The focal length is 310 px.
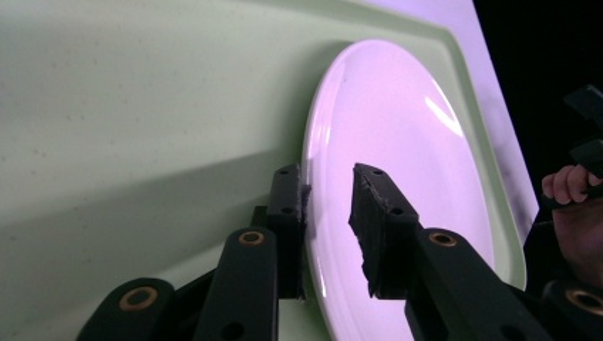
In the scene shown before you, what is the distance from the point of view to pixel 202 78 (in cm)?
11.5

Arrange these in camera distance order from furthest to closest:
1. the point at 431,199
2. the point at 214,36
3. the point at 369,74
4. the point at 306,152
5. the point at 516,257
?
the point at 516,257 → the point at 431,199 → the point at 369,74 → the point at 214,36 → the point at 306,152

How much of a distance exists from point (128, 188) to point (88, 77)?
0.111 ft

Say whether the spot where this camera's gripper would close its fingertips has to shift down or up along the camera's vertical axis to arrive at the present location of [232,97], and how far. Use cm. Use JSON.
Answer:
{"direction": "up", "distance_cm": 3.7}

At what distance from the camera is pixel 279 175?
9.4cm

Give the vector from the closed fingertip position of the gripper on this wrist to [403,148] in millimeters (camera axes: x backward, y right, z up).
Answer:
(-88, 57, 22)

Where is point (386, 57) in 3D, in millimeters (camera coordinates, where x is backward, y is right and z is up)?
(-187, 51, 69)

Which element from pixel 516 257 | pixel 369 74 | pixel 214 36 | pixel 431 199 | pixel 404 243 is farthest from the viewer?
pixel 516 257

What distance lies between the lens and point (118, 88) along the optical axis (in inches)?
3.68

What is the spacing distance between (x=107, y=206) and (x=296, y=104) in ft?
0.299

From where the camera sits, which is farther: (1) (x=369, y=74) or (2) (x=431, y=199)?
(2) (x=431, y=199)

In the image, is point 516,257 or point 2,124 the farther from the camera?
point 516,257

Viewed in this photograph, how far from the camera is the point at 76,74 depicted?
0.283ft

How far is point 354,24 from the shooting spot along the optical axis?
0.199 meters

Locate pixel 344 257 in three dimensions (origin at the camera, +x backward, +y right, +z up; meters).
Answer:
(-0.132, 0.018, -0.037)

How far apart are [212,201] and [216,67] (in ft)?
0.171

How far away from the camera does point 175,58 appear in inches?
4.26

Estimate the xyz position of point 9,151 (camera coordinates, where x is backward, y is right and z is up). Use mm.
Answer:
(-74, -70, 5)

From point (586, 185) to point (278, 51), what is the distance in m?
0.376

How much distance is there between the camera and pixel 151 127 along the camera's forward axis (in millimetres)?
98

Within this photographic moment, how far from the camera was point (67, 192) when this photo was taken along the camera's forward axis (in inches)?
3.16

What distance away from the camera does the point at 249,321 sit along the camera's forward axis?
0.047 meters

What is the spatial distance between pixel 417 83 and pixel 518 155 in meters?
0.363

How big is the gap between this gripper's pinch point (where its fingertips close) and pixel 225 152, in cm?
4.1

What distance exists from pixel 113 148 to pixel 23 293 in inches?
1.60

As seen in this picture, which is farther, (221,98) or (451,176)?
(451,176)

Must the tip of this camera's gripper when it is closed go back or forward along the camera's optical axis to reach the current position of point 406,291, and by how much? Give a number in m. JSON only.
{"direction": "back", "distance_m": 0.037}
